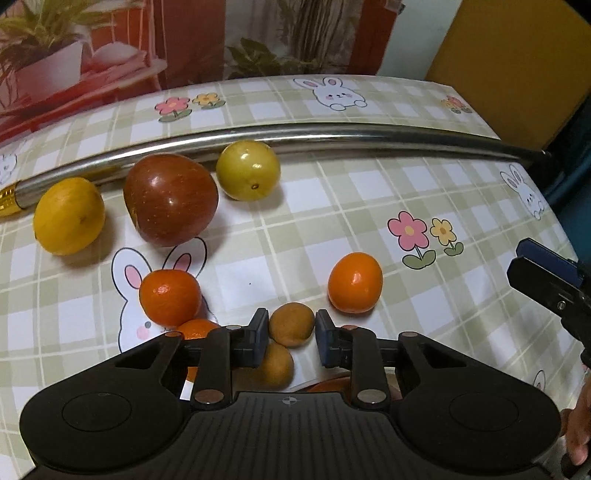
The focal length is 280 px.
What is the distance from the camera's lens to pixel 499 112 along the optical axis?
1.248ft

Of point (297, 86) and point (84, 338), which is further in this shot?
point (297, 86)

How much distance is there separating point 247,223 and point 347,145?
0.122 metres

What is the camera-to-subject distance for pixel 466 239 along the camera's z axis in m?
0.233

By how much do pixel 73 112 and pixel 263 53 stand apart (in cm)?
39.5

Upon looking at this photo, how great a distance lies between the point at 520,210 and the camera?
27.6 centimetres

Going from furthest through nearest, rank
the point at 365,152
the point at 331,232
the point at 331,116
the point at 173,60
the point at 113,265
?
the point at 173,60 → the point at 331,116 → the point at 365,152 → the point at 331,232 → the point at 113,265

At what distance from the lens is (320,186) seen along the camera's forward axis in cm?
23.2

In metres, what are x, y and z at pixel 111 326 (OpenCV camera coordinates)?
(-0.120, 0.052, 0.152)

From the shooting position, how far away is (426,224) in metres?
0.232

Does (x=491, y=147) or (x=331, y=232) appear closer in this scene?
(x=331, y=232)

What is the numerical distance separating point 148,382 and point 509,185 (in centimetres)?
44.5

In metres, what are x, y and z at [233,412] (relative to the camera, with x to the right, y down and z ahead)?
(-0.013, 0.038, 0.055)

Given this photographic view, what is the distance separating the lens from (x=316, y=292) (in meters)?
0.188

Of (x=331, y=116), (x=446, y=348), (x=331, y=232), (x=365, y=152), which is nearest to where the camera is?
(x=446, y=348)

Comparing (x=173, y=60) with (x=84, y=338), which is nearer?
(x=84, y=338)

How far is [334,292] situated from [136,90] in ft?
1.678

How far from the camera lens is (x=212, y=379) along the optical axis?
0.228 ft

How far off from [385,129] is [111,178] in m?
0.258

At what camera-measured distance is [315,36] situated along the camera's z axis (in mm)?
443

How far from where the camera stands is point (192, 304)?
146 mm

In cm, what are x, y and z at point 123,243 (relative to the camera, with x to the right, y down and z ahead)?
(-12.5, -0.4, 18.0)

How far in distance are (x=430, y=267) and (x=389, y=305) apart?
0.056m
